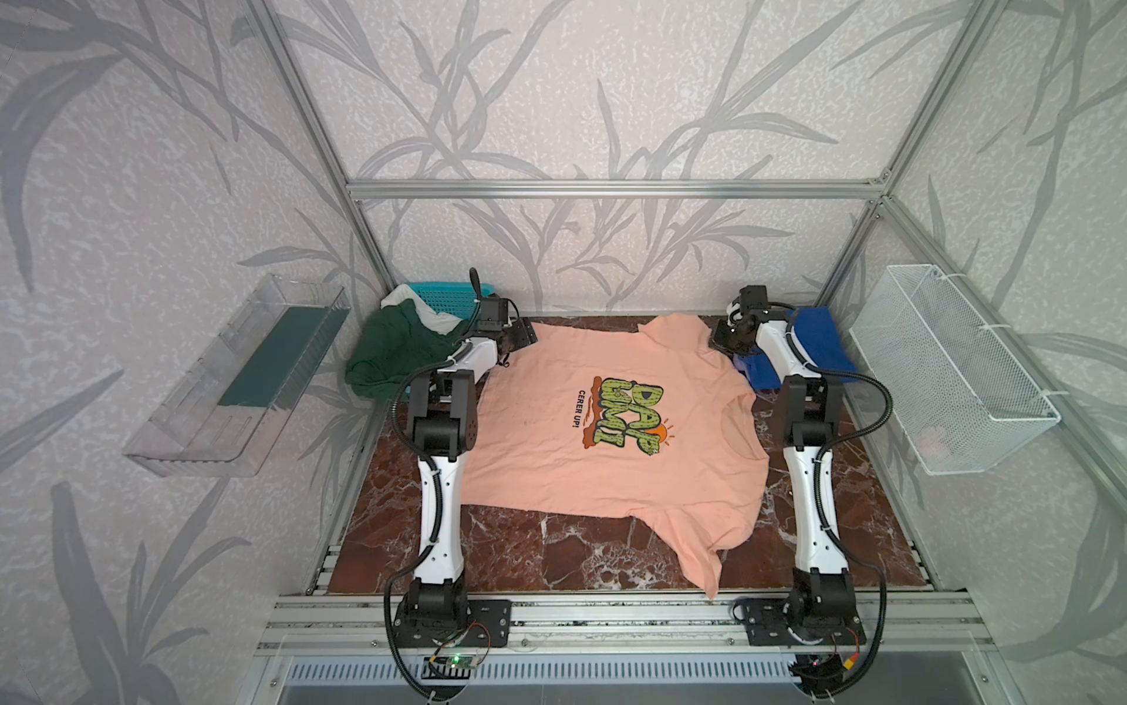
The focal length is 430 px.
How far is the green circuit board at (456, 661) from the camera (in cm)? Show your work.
Edge pixels: (434, 661), (478, 661)
Real size ≈ 7.5 cm
Size in the image = 478 - 434 = 44 px
Distance from the camera = focal length × real size / size in the image = 430 × 7.5 / 44 = 73.3 cm
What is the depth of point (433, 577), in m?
0.655
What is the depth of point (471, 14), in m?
0.748
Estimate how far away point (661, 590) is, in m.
0.791
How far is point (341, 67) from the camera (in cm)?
79.9
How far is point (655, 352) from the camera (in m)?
1.154
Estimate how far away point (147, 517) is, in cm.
56.1
